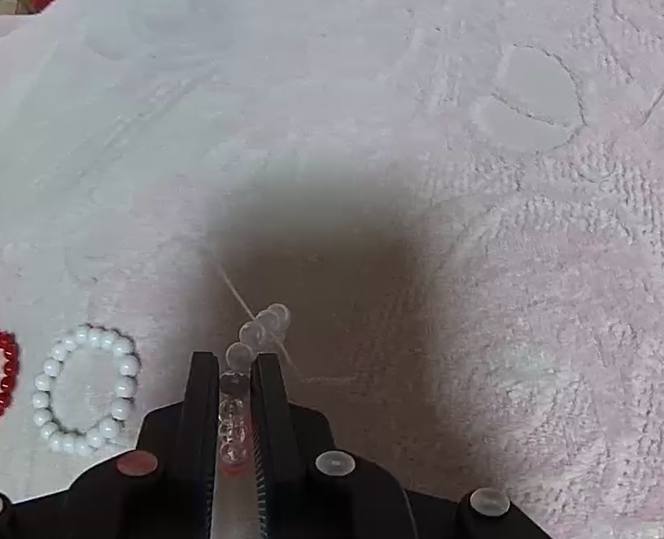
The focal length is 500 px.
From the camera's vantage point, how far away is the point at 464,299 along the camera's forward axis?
0.16 m

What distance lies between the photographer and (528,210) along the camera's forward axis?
165mm

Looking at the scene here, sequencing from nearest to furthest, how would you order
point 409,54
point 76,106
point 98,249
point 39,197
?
point 409,54 < point 98,249 < point 39,197 < point 76,106

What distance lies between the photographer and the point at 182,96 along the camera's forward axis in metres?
0.26

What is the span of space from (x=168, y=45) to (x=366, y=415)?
25.9 centimetres

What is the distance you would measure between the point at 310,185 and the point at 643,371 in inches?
5.69

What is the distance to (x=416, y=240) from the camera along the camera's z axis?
0.18m

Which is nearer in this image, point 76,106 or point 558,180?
point 558,180

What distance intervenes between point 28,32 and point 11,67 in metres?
0.05

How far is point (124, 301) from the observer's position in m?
0.22

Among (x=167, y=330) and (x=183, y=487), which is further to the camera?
(x=167, y=330)

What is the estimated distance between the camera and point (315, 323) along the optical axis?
180 mm

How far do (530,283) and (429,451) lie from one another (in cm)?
6.2

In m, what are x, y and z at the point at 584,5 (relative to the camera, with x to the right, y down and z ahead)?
(0.120, -0.112, 0.182)

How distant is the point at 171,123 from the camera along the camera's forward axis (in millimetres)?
252

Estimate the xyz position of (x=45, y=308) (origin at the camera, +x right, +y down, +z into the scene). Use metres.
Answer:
(-0.153, 0.023, 0.239)

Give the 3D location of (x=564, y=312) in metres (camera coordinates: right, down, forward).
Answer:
(0.075, 0.014, 0.148)

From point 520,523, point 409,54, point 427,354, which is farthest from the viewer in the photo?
point 409,54

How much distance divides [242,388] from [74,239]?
0.17 m

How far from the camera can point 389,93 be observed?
0.675 ft

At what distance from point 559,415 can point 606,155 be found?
0.09 m

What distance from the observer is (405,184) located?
18.8cm
